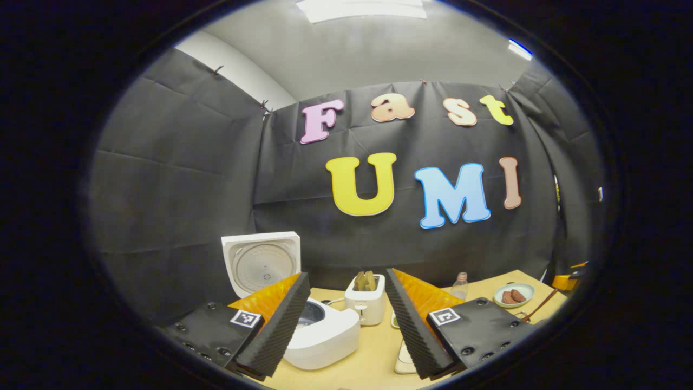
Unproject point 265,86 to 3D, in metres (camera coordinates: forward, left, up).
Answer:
(1.764, 1.180, 1.809)

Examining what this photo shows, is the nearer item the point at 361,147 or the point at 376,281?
the point at 376,281

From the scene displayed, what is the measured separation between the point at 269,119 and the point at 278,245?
47.39 inches

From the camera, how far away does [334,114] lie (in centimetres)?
98.6

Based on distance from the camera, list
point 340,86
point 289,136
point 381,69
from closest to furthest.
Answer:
point 289,136 → point 381,69 → point 340,86

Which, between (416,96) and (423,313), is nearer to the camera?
(423,313)

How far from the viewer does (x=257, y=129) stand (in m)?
1.112

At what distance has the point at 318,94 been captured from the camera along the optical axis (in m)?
2.441

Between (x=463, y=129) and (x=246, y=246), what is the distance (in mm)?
1159

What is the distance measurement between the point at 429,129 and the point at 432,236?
632mm

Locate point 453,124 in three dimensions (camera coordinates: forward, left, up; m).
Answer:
(0.756, -0.599, 0.470)

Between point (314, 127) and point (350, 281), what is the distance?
1069 mm

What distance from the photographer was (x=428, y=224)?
0.741 meters

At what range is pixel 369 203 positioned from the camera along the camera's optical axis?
2.707ft

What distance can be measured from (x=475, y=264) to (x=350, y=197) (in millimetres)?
767

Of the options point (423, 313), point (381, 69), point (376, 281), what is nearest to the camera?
point (423, 313)

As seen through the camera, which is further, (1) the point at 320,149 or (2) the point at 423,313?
(1) the point at 320,149

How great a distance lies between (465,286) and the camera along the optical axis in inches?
15.24

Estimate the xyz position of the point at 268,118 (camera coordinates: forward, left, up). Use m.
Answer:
(1.194, 0.664, 0.761)

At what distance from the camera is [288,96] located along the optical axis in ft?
7.793

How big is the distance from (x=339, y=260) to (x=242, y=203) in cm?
69.9

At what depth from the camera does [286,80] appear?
6.604 ft

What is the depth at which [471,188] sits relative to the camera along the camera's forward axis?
692mm
